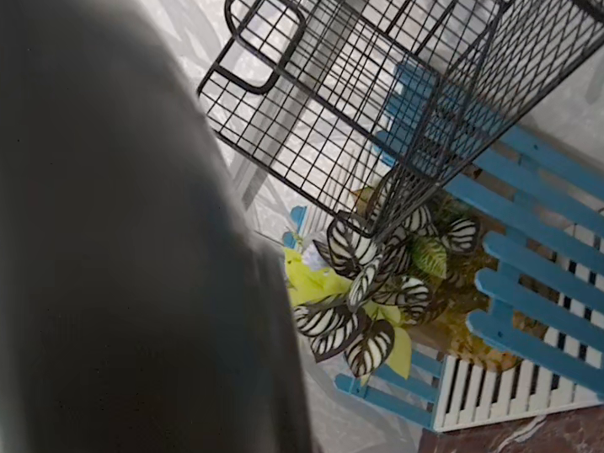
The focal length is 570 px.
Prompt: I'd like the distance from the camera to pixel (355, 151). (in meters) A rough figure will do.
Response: 0.67 meters or so.

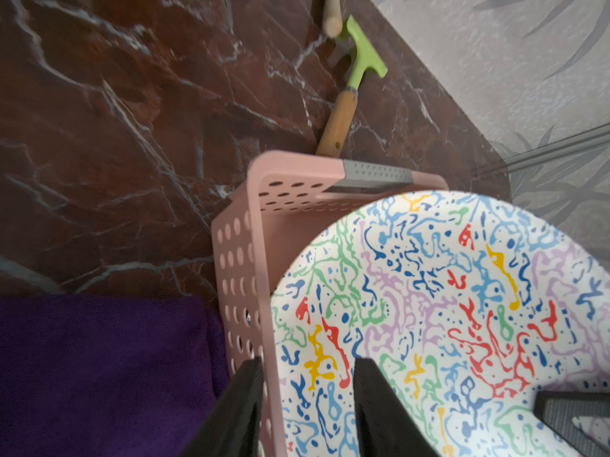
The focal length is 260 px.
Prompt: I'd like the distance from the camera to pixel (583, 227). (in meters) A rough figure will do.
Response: 0.60 meters or so.

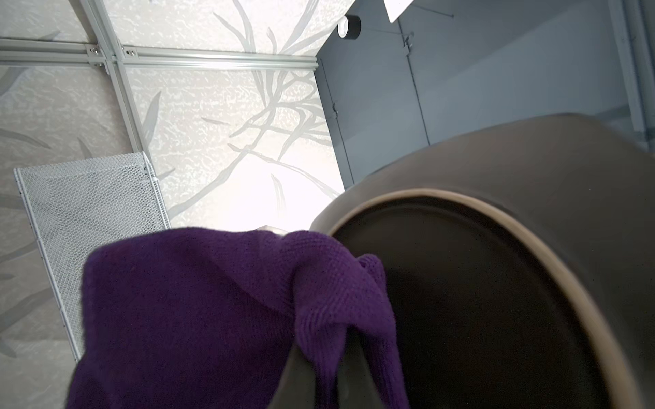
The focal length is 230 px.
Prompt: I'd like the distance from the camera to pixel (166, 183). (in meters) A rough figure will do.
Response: 0.58 meters or so.

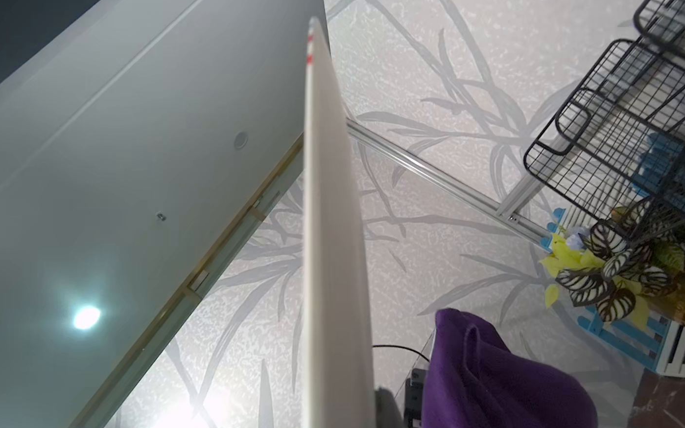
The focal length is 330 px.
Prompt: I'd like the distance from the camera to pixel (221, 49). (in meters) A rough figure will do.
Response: 1.85 meters or so.

